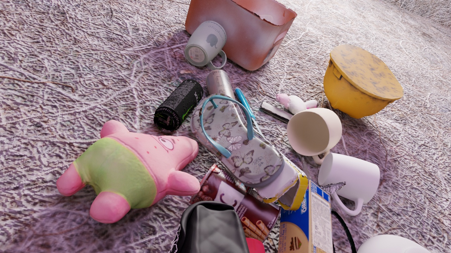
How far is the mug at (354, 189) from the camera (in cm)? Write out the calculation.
Edge pixels: (318, 172), (375, 193)
Real span ≈ 11.5 cm
Span in the image = √((375 - 318)² + (193 - 172)²) = 61 px
Focal length ≈ 320 px
Depth = focal length × real span / span in the image = 320 × 11.5 / 61 = 60.3 cm
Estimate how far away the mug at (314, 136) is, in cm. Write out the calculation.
Edge pixels: (330, 109), (297, 152)
Real span ≈ 11.6 cm
Span in the image = √((330 - 297)² + (152 - 109)²) = 54 px
Depth = focal length × real span / span in the image = 320 × 11.6 / 54 = 68.7 cm
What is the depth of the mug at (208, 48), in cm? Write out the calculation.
Edge pixels: (210, 20), (210, 69)
Real span ≈ 12.3 cm
Span in the image = 69 - 20 = 49 px
Depth = focal length × real span / span in the image = 320 × 12.3 / 49 = 80.3 cm
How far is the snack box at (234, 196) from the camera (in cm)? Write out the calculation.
Edge pixels: (200, 182), (273, 225)
Real span ≈ 12.9 cm
Span in the image = √((273 - 200)² + (225 - 182)²) = 85 px
Depth = focal length × real span / span in the image = 320 × 12.9 / 85 = 48.6 cm
